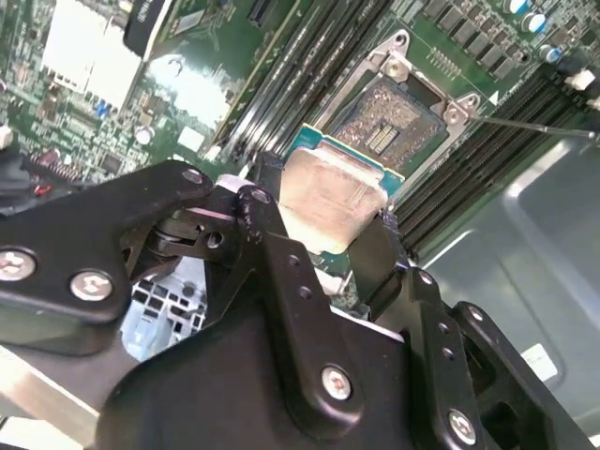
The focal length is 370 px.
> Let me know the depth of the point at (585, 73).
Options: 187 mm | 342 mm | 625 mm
187 mm
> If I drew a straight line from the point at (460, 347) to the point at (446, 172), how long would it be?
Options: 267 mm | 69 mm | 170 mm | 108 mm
170 mm
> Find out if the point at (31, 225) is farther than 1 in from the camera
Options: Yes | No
Yes
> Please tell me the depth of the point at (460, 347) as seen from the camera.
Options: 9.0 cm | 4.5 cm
9.0 cm
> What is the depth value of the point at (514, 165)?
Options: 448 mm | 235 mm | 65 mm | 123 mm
235 mm
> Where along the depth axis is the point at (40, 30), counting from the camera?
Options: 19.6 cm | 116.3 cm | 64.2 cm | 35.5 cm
19.6 cm
